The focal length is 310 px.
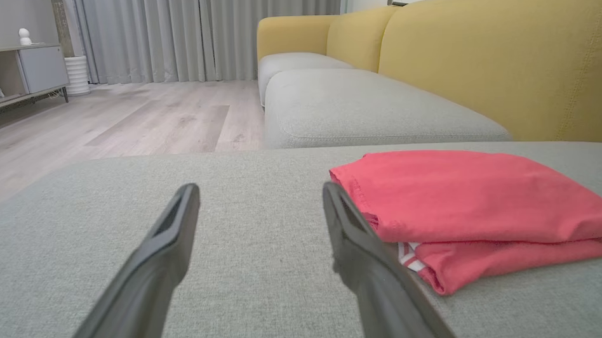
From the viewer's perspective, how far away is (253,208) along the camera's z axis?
1.023ft

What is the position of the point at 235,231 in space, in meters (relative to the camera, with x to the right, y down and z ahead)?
(-0.060, 0.057, 0.276)

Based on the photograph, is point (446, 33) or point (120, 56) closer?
point (446, 33)

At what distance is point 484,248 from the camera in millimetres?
251

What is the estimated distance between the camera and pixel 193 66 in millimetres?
3491

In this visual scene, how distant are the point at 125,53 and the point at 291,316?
3.989m

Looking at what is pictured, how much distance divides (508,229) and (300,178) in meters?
0.203

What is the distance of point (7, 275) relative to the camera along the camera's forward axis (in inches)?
8.59

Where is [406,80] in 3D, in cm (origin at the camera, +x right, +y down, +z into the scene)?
(44.9, -38.0, 139.2)

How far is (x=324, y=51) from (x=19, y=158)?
2.362 m

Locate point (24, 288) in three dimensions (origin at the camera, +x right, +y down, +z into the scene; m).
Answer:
(-0.212, 0.093, 0.207)

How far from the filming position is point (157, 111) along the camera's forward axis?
2200 mm

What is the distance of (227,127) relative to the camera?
1843 mm

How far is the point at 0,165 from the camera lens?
1.247 m

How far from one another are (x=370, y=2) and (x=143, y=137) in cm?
209.9

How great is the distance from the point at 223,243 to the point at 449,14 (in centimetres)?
118.0

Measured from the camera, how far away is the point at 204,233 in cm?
27.3

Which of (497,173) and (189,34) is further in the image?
(189,34)

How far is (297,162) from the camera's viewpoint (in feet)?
1.406

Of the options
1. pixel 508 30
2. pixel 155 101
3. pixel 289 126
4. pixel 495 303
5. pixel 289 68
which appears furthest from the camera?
pixel 155 101

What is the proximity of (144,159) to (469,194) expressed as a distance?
0.417m

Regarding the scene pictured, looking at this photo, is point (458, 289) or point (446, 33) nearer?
point (458, 289)

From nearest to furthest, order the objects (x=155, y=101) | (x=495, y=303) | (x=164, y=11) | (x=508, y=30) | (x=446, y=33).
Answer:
(x=495, y=303)
(x=508, y=30)
(x=446, y=33)
(x=155, y=101)
(x=164, y=11)
